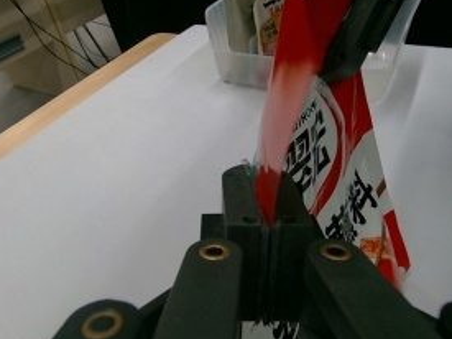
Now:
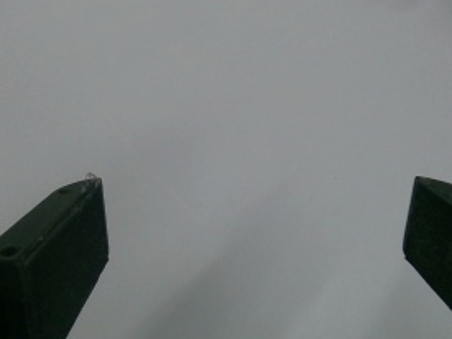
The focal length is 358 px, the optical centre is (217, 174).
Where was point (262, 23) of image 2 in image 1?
[143, 195]
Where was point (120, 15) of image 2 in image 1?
[24, 223]
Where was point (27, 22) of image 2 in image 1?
out of view
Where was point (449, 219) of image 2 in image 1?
on the gripper
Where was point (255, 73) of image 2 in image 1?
[140, 252]
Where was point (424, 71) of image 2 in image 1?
hidden
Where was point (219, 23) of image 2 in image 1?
[107, 206]
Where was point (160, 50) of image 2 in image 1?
[59, 252]
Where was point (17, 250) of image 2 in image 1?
on the gripper
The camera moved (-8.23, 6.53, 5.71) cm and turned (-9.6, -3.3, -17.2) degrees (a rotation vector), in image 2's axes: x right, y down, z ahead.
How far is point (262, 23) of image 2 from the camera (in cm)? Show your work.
Same point in image 1: (143, 195)
Lens distortion: small
Without the rotation = (143, 195) rotated by (9.6, 3.3, 17.2) degrees = (170, 116)
Shift in y = 116 − 23 = 93 px
Pixels from centre = 116 − 174 = -58 px
Depth = (focal length × move down − pixels from centre × move ahead) / shift = (358 × 6.53 − (-58) × 5.71) / 93 = (2337.74 − (-331.18)) / 93 = 2668.92 / 93 = 28.7 cm
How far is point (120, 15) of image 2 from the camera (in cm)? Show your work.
Same point in image 1: (24, 223)
Lens distortion: small
Without the rotation = (24, 223) rotated by (9.6, 3.3, 17.2) degrees = (52, 108)
Shift in y = 108 − 15 = 93 px
Pixels from centre = 108 − 174 = -66 px
Depth = (focal length × move down − pixels from centre × move ahead) / shift = (358 × 6.53 − (-66) × 5.71) / 93 = (2337.74 − (-376.86)) / 93 = 2714.6 / 93 = 29.2 cm
